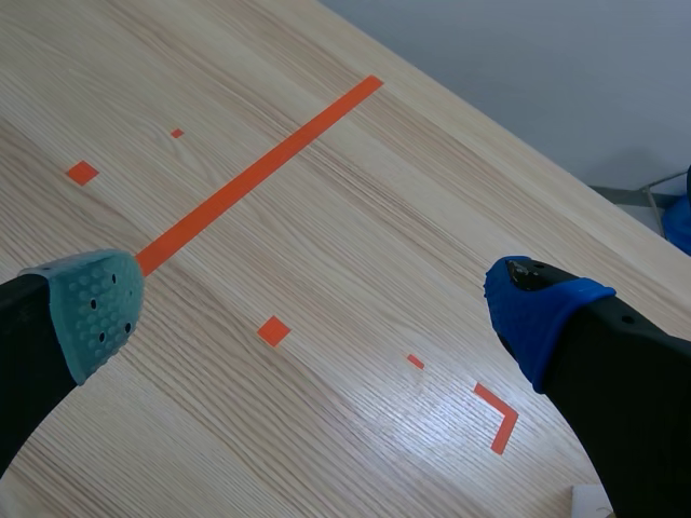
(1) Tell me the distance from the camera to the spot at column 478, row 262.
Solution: around 0.421m
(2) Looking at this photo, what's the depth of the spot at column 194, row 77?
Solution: around 0.442m
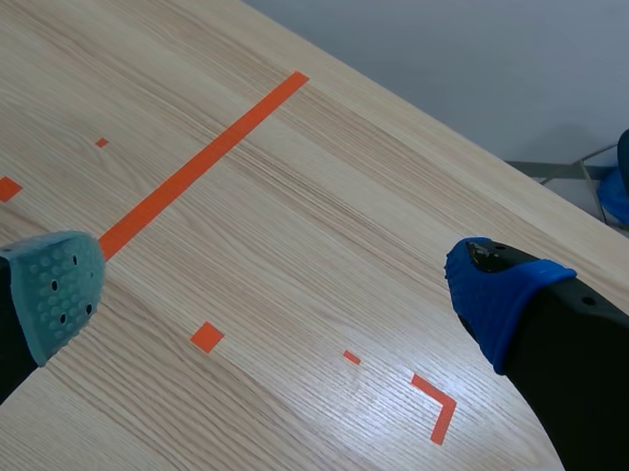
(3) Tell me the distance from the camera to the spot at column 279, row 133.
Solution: around 0.462m
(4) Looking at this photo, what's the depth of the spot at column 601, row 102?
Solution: around 1.297m
